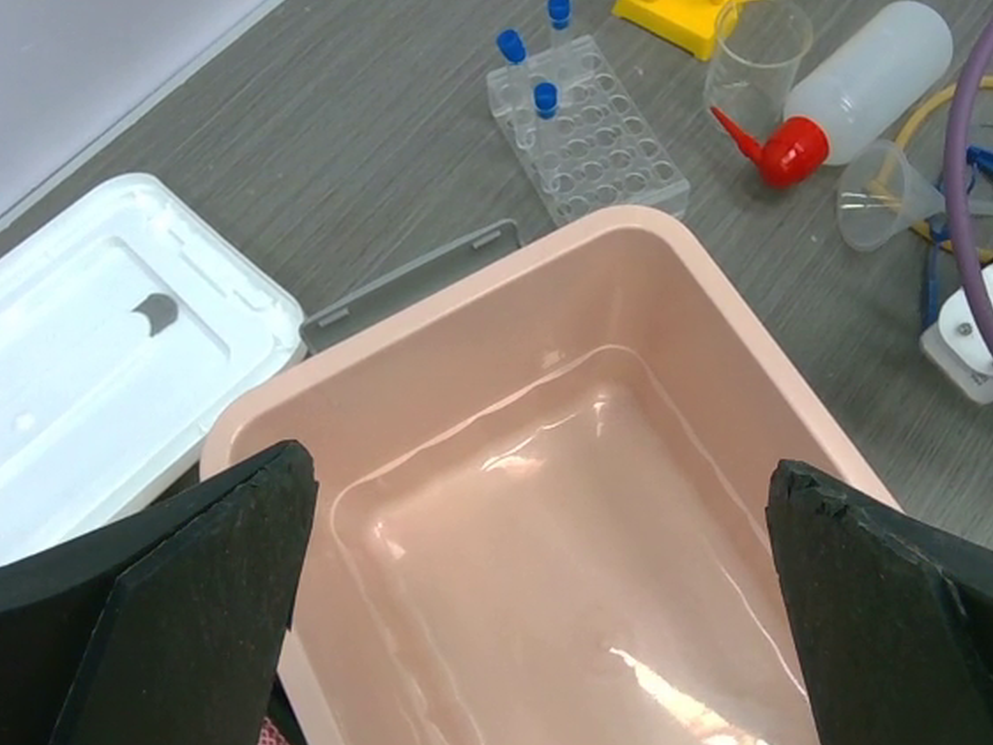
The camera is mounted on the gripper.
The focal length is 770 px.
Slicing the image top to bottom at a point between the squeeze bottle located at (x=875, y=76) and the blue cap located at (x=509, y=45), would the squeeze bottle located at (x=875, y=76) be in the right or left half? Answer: Right
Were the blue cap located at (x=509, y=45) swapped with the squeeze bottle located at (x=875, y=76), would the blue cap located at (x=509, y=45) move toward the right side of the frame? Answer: Yes
